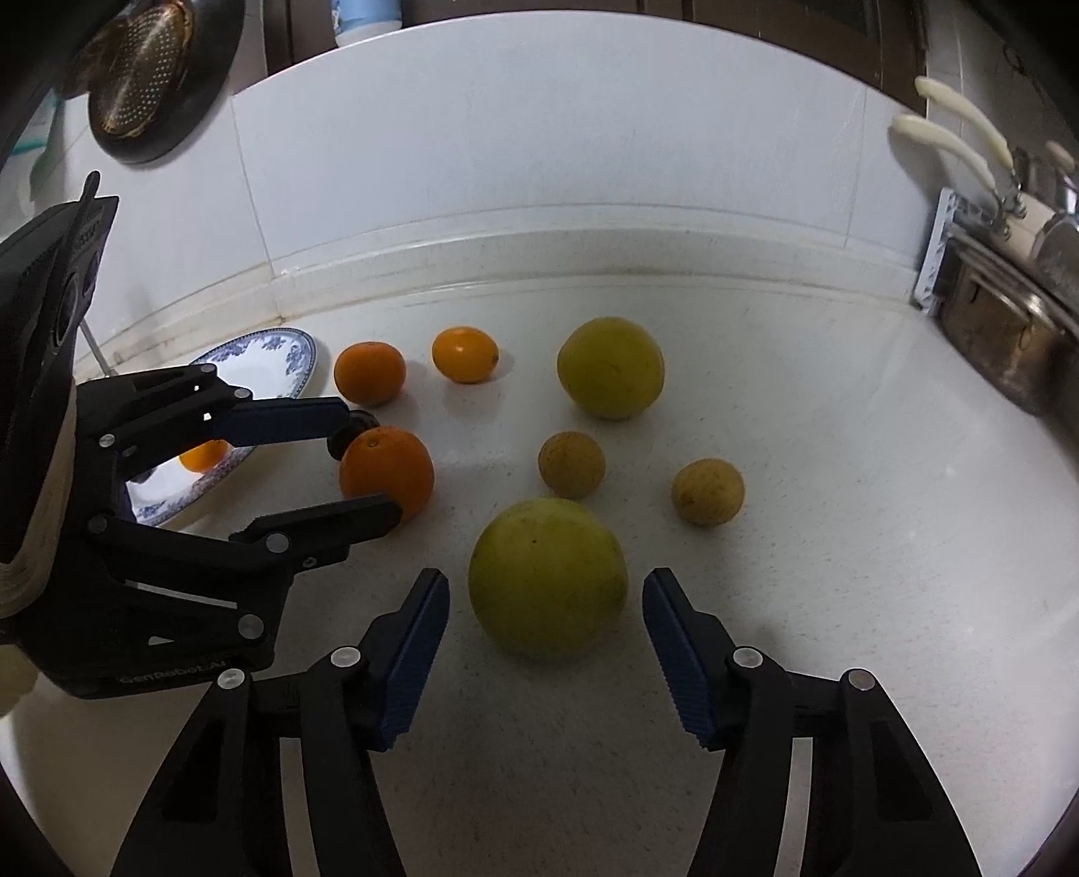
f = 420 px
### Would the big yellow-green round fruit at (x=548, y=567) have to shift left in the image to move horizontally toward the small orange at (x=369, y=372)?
yes

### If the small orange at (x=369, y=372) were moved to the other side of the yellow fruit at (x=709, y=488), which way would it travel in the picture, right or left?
right

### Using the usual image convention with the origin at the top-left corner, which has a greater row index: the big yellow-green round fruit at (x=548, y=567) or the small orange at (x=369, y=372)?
the big yellow-green round fruit

